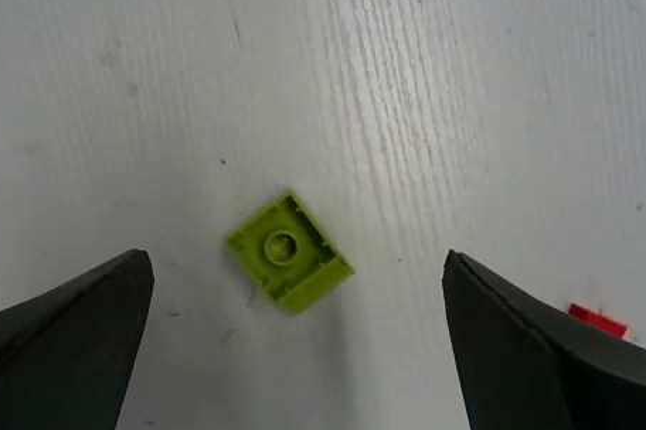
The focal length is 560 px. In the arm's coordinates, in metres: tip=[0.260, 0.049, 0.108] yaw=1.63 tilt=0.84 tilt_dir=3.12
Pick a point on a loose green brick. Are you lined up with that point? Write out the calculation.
Loose green brick: pixel (288, 251)
Going straight down, the gripper lands at: (288, 240)
Error right in the image ≈ 0.000 m
Error up in the image ≈ -0.004 m
Image right, in the arm's axes = (cos(yaw), sin(yaw)) = (cos(1.63), sin(1.63)) = (-0.059, 0.998)
Image up, in the arm's axes = (-sin(yaw), cos(yaw)) = (-0.998, -0.059)
Move = error right × image right + error up × image up = 0.000 × (-0.059, 0.998) + (-0.004) × (-0.998, -0.059) = (0.004, 0.000) m
New position = tip + move = (0.260, 0.049) + (0.004, 0.000) = (0.264, 0.049) m
Distance to move = √(0.004² + 0.000²) = 0.004 m
Lined up (within 0.02 m)? 0.004 < 0.02, so yes
